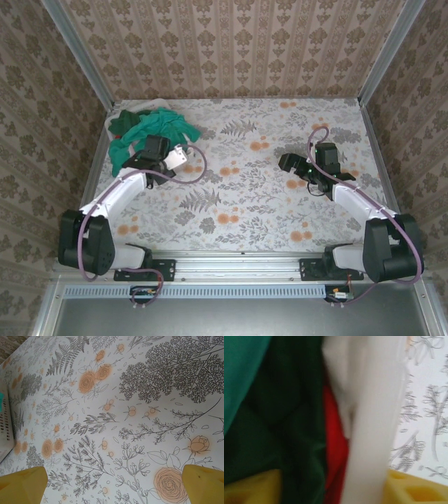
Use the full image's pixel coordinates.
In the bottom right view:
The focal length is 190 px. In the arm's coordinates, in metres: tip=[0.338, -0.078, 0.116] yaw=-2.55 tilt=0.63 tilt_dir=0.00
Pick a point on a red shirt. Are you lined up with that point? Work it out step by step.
Red shirt: at (334, 437)
Where the gripper would land if lowered straight down: (327, 476)
Offset right in the picture ≈ 0.004 m
Offset up in the picture ≈ 0.020 m
Picture right, in the arm's axes = (cos(yaw), sin(yaw)) = (cos(-2.55), sin(-2.55)) = (-0.830, -0.558)
Picture up, in the arm's axes = (-sin(yaw), cos(yaw)) = (0.558, -0.830)
Move = offset right * picture right + offset up * picture up = 0.004 * (-0.830, -0.558) + 0.020 * (0.558, -0.830) = (0.008, -0.019) m
New position = tip + move = (0.338, -0.078) + (0.008, -0.019) = (0.346, -0.097) m
Distance to move = sqrt(0.008^2 + (-0.019)^2) = 0.021 m
Lined up (within 0.02 m)? 0.021 >= 0.02, so no
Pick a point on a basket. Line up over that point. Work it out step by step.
Basket: at (374, 413)
Where the gripper would land if lowered straight down: (327, 476)
Offset right in the picture ≈ 0.022 m
Offset up in the picture ≈ 0.033 m
Picture right, in the arm's axes = (cos(yaw), sin(yaw)) = (cos(-2.55), sin(-2.55)) = (-0.830, -0.558)
Picture up, in the arm's axes = (-sin(yaw), cos(yaw)) = (0.558, -0.830)
Move = offset right * picture right + offset up * picture up = 0.022 * (-0.830, -0.558) + 0.033 * (0.558, -0.830) = (0.000, -0.040) m
New position = tip + move = (0.338, -0.078) + (0.000, -0.040) = (0.338, -0.118) m
Distance to move = sqrt(0.000^2 + (-0.040)^2) = 0.040 m
Lined up before the move (within 0.02 m)? 0.040 >= 0.02, so no
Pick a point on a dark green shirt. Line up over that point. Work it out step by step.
Dark green shirt: at (289, 413)
Where the gripper would land if lowered straight down: (327, 476)
Offset right in the picture ≈ -0.017 m
Offset up in the picture ≈ 0.032 m
Picture right, in the arm's axes = (cos(yaw), sin(yaw)) = (cos(-2.55), sin(-2.55)) = (-0.830, -0.558)
Picture up, in the arm's axes = (-sin(yaw), cos(yaw)) = (0.558, -0.830)
Move = offset right * picture right + offset up * picture up = -0.017 * (-0.830, -0.558) + 0.032 * (0.558, -0.830) = (0.032, -0.017) m
New position = tip + move = (0.338, -0.078) + (0.032, -0.017) = (0.370, -0.095) m
Distance to move = sqrt(0.032^2 + (-0.017)^2) = 0.036 m
Lined up before the move (within 0.02 m)? 0.036 >= 0.02, so no
